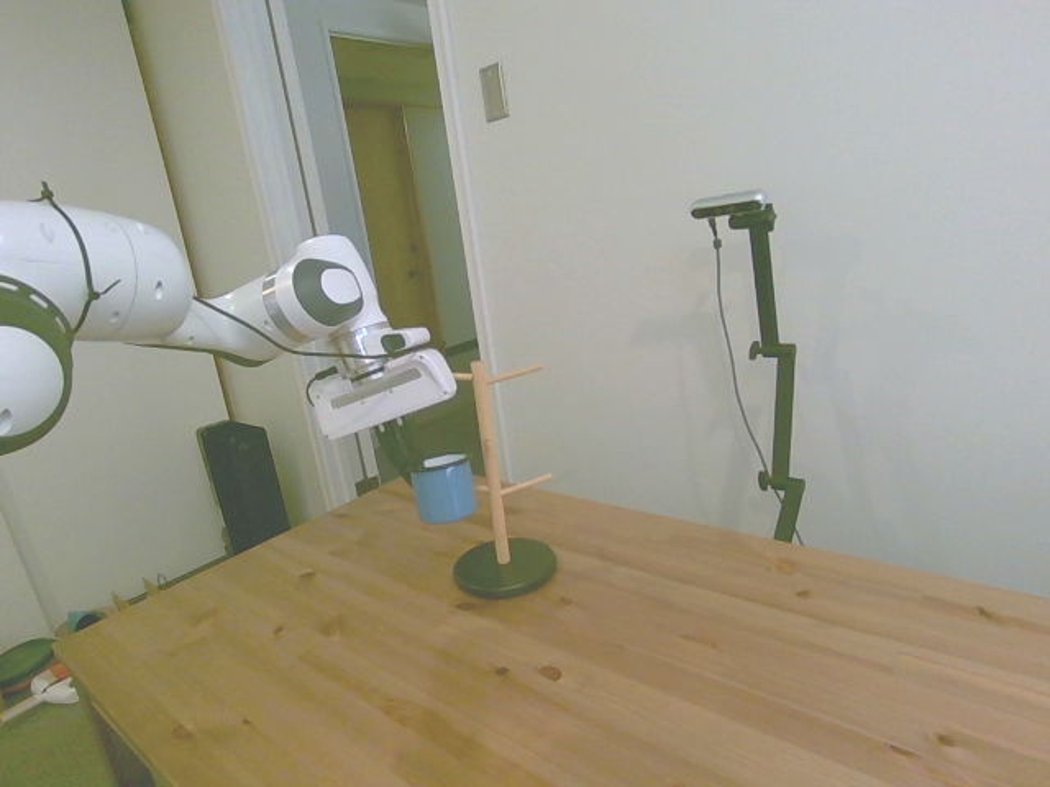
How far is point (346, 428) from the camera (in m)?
0.884
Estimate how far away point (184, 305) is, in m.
0.582
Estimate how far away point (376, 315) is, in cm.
85.1
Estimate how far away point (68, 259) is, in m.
0.483
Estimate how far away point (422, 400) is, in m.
0.852
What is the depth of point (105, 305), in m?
0.515
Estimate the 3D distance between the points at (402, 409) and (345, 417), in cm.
8.5
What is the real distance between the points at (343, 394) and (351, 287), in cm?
16.0
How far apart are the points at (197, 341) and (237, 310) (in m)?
0.064
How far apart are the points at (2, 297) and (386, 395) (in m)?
0.480
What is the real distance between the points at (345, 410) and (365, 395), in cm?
3.7
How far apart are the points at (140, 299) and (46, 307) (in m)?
0.088
